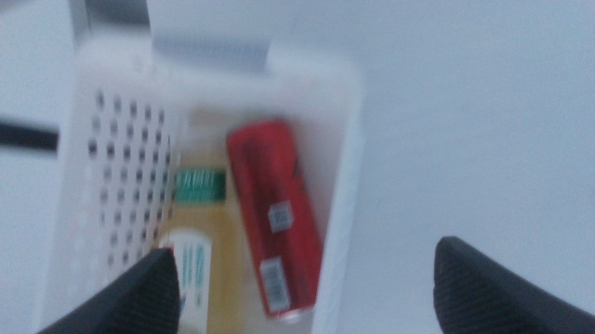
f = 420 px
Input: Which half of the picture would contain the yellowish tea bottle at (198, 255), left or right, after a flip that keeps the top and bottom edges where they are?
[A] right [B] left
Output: A
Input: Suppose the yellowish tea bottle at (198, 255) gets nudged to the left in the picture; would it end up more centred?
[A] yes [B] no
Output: B
